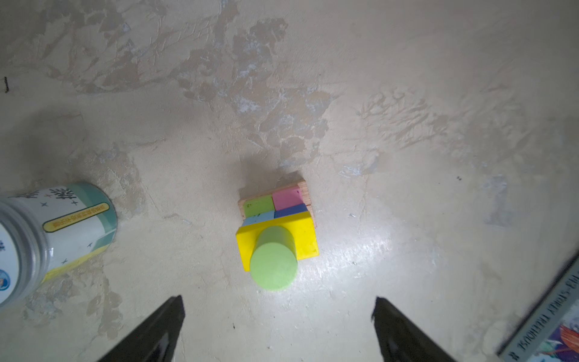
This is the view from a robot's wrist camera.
whats the distance to the tower at (276, 232) from the gripper fingers
a. 0.029 m b. 0.053 m c. 0.096 m
b
Follow the gripper's pointing line: does it get within 0.04 m of the lime cylinder at (273, 262)?
a. Yes b. No
a
Looking down the gripper's axis, how far ahead of the tips is the lime cylinder at (273, 262)?
a. 0.015 m b. 0.139 m c. 0.032 m d. 0.066 m
c
